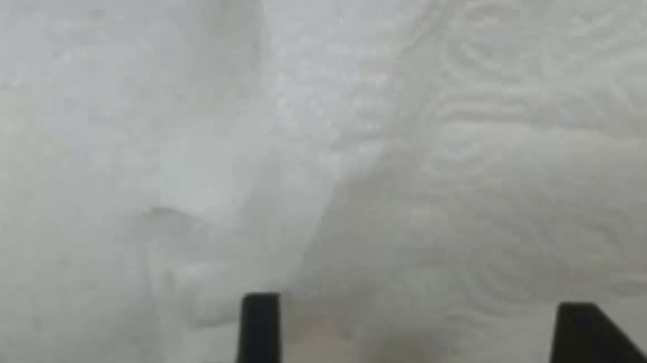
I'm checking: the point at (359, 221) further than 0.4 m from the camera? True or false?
False
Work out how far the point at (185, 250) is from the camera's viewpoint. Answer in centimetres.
22.4 cm
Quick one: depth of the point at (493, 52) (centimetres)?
20.6 cm
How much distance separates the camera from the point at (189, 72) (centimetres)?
20.6 cm
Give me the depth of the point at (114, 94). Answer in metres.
0.207 m
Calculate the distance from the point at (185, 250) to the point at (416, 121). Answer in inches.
2.8 in
